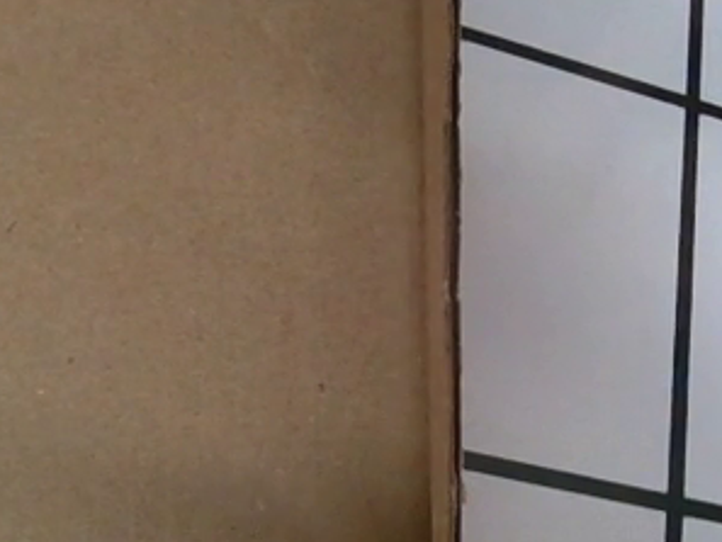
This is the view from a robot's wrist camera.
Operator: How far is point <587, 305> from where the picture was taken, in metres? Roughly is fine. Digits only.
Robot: 0.21
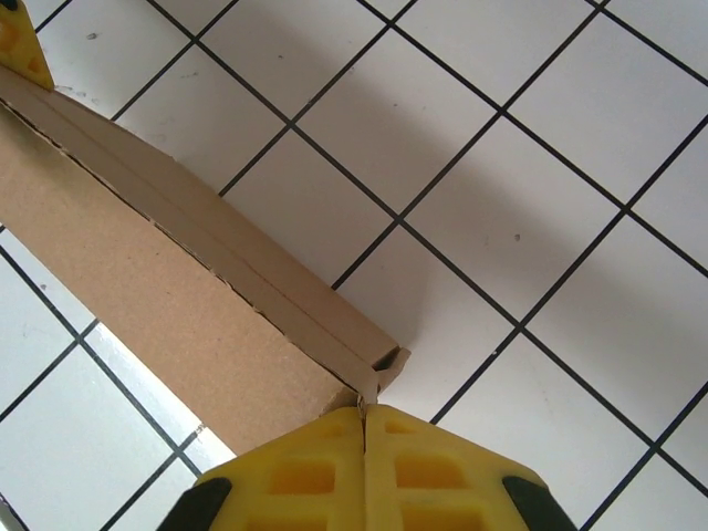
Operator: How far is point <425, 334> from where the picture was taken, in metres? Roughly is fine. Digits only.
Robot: 0.27
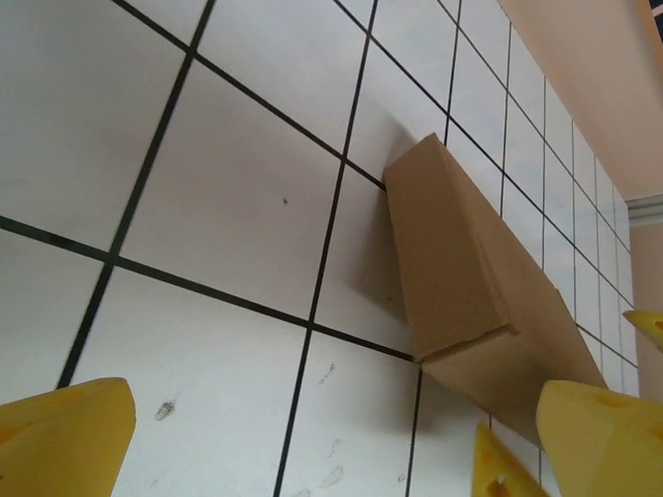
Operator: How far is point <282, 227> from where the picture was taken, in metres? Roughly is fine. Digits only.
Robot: 0.21
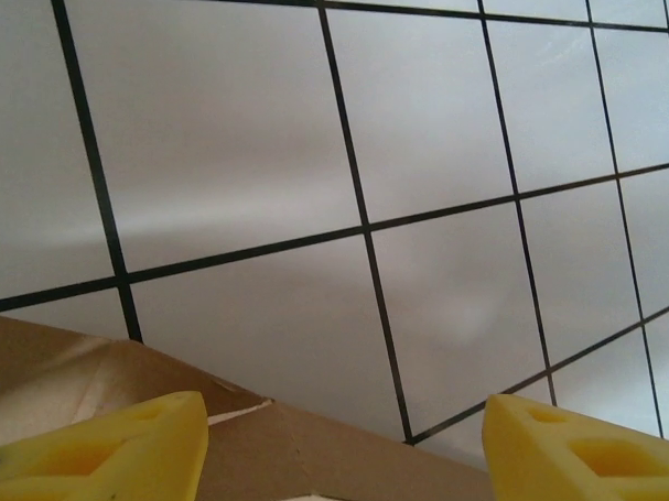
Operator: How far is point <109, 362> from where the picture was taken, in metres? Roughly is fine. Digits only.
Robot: 0.15
